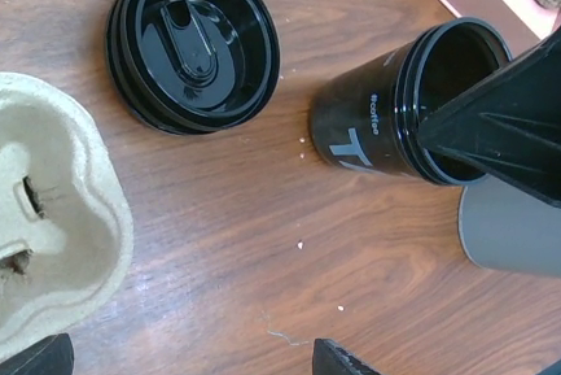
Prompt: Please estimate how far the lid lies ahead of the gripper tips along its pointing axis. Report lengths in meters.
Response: 0.192 m

